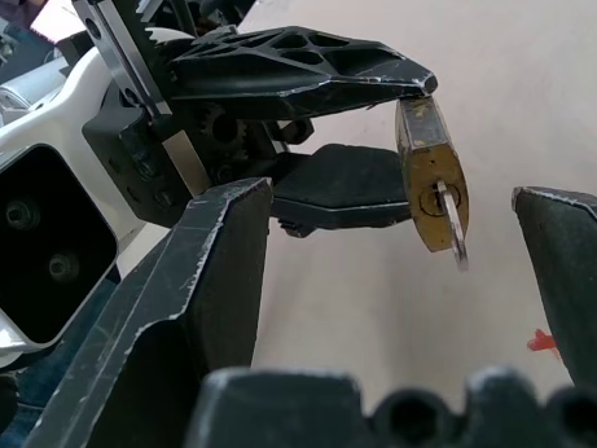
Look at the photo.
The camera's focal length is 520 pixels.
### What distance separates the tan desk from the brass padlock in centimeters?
18.3 cm

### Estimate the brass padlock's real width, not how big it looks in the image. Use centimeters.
1.1 cm

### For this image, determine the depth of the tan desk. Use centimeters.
23.4 cm

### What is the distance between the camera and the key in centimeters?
9.0 cm

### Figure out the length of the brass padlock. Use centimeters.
3.1 cm

